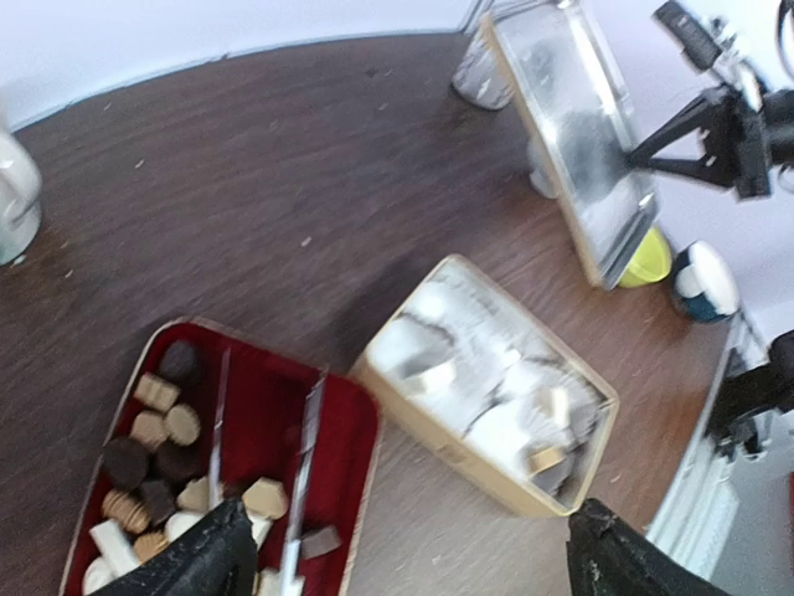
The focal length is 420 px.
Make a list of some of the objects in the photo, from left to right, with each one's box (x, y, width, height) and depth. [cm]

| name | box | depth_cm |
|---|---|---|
| red tray | [60, 319, 320, 277] | 27.3 |
| wooden block | [89, 520, 51, 57] | 17.7 |
| beige wafer biscuit | [102, 489, 48, 45] | 19.0 |
| chocolate cookie | [103, 437, 46, 53] | 19.7 |
| beige wafer biscuit | [130, 411, 37, 41] | 22.2 |
| beige wafer biscuit | [134, 372, 46, 40] | 22.4 |
| chocolate cookie | [139, 479, 37, 46] | 19.5 |
| chocolate cookie | [155, 441, 46, 46] | 21.0 |
| chocolate cookie | [158, 340, 45, 47] | 24.2 |
| beige wafer biscuit | [165, 404, 36, 43] | 22.7 |
| wooden block | [242, 478, 47, 41] | 22.6 |
| wooden block | [301, 525, 40, 35] | 22.5 |
| beige rectangular box | [352, 256, 266, 261] | 34.6 |
| wooden block | [530, 447, 34, 27] | 30.3 |
| yellow cup | [619, 227, 53, 61] | 45.5 |
| white and blue mug | [671, 241, 68, 82] | 44.0 |

